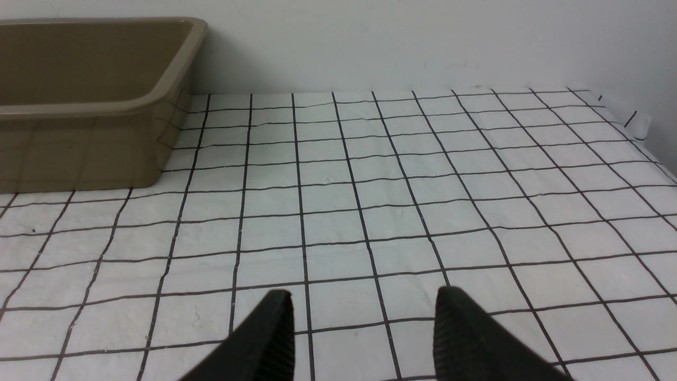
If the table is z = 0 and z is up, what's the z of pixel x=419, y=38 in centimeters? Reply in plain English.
Its height is 6.3 centimeters.
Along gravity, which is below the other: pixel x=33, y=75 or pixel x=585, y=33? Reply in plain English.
It's pixel x=33, y=75.
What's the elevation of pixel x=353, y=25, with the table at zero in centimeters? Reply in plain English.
Its height is 7.9 centimeters.
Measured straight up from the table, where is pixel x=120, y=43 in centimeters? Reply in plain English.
Its height is 7.1 centimeters.
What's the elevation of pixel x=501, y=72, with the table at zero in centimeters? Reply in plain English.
Its height is 1.9 centimeters.
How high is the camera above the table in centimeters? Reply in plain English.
It's 23.4 centimeters up.
